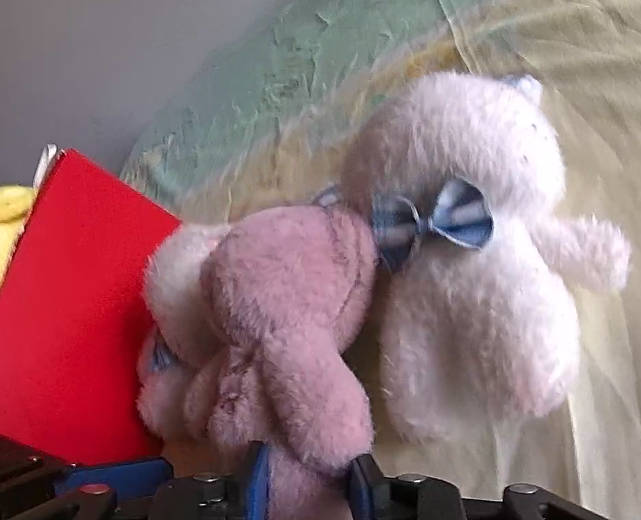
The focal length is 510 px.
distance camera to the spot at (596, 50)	20.4cm
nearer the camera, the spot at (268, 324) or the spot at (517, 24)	The spot at (268, 324)
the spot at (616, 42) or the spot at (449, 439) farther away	The spot at (616, 42)
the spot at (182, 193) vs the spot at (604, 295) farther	The spot at (182, 193)
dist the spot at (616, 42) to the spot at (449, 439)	19.6cm
